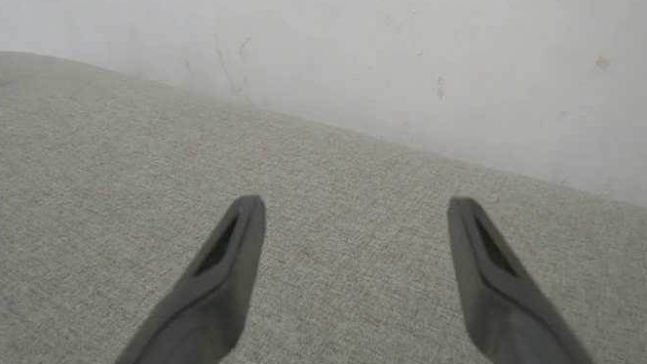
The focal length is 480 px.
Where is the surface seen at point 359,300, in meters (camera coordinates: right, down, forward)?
(0.014, 0.048, 0.200)

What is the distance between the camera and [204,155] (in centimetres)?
30.3

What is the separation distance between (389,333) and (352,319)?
0.015 metres

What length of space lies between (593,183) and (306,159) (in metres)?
0.241

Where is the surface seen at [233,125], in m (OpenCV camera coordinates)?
(-0.064, -0.040, 0.345)

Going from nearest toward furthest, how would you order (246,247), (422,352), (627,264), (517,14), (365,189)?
(246,247) → (422,352) → (627,264) → (365,189) → (517,14)

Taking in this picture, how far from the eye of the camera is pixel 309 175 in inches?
11.17

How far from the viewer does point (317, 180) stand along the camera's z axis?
0.280m

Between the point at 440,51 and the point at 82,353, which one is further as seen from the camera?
the point at 440,51

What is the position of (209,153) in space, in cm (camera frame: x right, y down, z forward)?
(-7.2, -1.8, 30.5)

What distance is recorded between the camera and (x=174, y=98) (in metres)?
0.393

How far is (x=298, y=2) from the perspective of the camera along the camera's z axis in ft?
1.468

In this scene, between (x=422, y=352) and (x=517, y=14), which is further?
(x=517, y=14)

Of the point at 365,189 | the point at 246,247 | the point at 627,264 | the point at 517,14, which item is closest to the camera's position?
the point at 246,247

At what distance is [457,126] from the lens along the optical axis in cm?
42.1

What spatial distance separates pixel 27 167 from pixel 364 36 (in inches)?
10.91

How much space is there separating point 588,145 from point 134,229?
325mm

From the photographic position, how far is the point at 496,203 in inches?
10.19

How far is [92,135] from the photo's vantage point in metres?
0.332

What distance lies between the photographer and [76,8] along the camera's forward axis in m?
0.648

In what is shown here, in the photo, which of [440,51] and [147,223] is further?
[440,51]

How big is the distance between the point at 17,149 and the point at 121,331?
0.186 m
